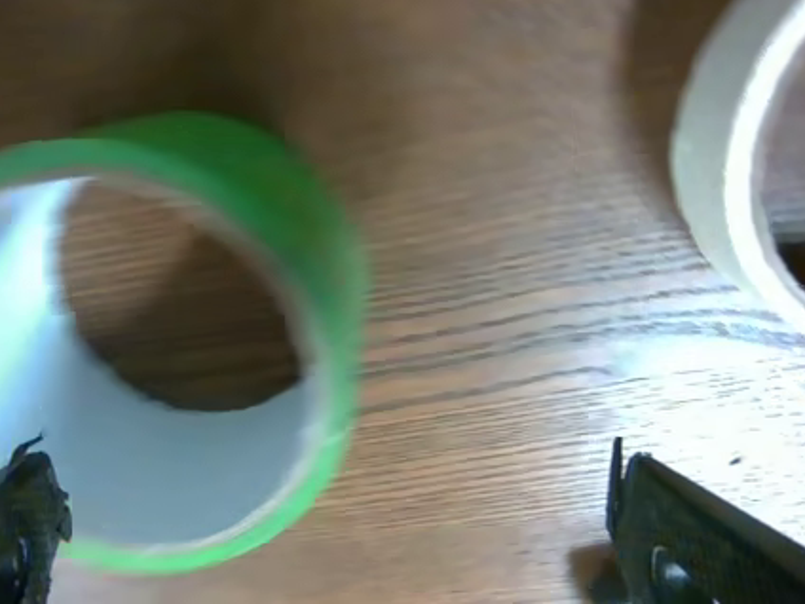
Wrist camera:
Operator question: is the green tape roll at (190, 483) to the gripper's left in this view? yes
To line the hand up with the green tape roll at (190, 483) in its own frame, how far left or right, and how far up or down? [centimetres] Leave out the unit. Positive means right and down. (-3.6, 3.8)
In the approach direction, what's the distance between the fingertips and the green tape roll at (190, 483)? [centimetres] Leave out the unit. 3.9
